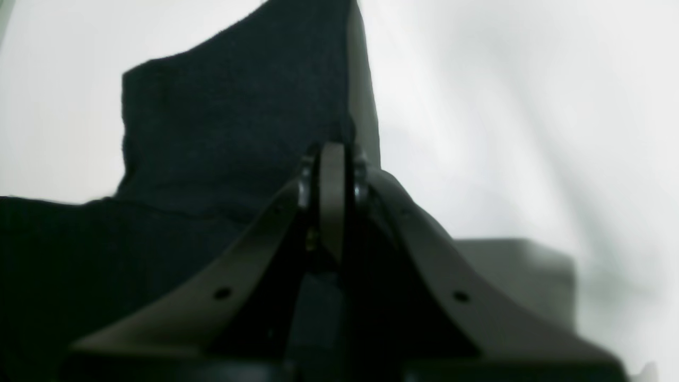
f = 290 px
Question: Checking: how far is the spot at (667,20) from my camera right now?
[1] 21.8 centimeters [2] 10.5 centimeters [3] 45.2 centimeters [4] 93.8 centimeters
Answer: 2

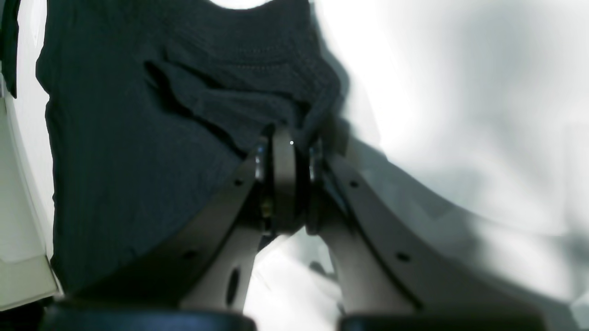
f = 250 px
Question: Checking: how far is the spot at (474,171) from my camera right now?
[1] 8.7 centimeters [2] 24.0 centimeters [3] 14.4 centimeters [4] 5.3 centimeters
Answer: 1

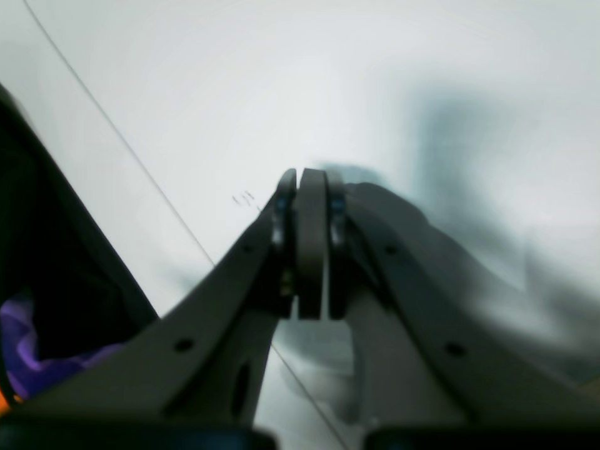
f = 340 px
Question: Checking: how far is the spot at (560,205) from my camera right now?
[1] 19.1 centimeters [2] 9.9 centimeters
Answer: 2

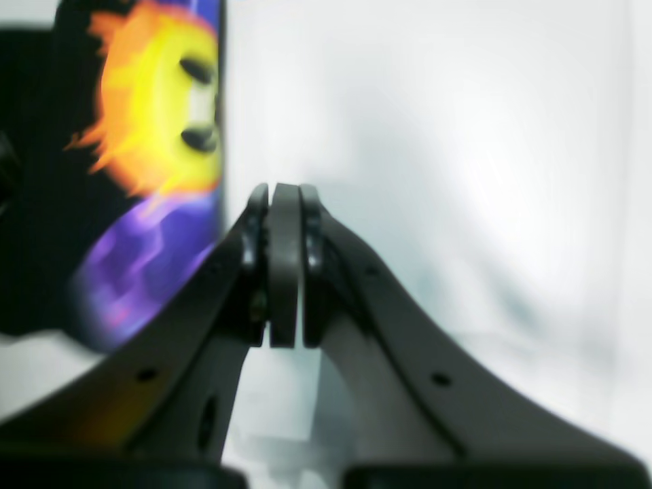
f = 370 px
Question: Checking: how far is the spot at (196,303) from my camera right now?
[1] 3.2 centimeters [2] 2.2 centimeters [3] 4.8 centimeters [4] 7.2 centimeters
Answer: 4

